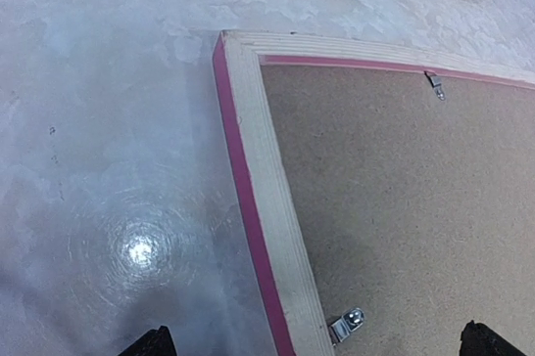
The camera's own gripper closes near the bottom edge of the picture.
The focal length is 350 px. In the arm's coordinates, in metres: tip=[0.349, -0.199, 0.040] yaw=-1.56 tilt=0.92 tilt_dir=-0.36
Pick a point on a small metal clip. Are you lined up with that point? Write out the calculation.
Small metal clip: at (347, 324)
Spot straight below the gripper: (296, 346)
Gap right in the image ≈ 0.025 m
Gap up in the image ≈ 0.007 m
Image right, in the arm's axes = (cos(yaw), sin(yaw)) = (cos(-1.56), sin(-1.56)) = (0.011, -1.000)
Image up, in the arm's axes = (-sin(yaw), cos(yaw)) = (1.000, 0.011)
Move = gap right · image right + gap up · image up = 0.025 · (0.011, -1.000) + 0.007 · (1.000, 0.011) = (0.007, -0.025) m
Goal = tip + move = (0.349, -0.199) + (0.007, -0.025) = (0.356, -0.224) m
Length of the move = √(0.007² + (-0.025)²) = 0.026 m
Lined up (within 0.02 m)? 0.026 ≥ 0.02, so no
